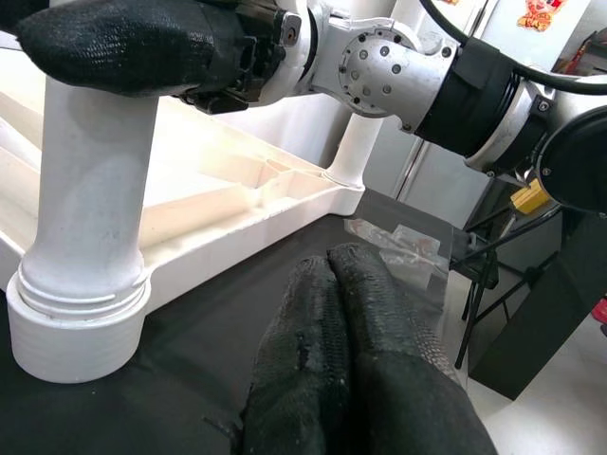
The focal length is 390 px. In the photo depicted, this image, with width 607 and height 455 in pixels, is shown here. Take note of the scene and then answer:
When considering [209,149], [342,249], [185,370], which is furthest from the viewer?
[209,149]

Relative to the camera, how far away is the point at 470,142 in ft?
0.77

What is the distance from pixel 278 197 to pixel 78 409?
0.977 feet

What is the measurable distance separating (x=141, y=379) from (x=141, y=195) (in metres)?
0.10

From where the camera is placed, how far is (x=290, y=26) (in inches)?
7.31

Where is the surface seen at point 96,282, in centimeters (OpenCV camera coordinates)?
(-10.0, 2.5, 18.5)

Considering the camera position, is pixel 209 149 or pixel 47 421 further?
pixel 209 149

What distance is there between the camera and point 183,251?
0.26 meters

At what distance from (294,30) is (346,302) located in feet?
0.53

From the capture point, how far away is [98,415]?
18.2cm

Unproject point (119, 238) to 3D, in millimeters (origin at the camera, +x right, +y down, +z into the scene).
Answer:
(-90, 4, 188)

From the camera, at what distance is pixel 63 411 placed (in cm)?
17.9

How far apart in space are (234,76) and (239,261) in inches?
7.18

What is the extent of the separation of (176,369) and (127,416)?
0.04 m

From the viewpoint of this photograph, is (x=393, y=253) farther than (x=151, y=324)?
Yes

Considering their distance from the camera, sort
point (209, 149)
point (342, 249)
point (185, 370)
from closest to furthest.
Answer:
point (342, 249) < point (185, 370) < point (209, 149)

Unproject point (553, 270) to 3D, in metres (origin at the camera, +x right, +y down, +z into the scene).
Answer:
(0.732, 0.118, 1.156)

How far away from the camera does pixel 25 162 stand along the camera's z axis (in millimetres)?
232

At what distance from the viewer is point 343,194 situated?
0.50 metres

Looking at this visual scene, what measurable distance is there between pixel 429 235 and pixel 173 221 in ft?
1.30

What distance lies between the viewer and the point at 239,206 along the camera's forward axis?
0.36 metres

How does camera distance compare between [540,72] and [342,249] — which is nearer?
[342,249]

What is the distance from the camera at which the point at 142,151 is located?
176mm
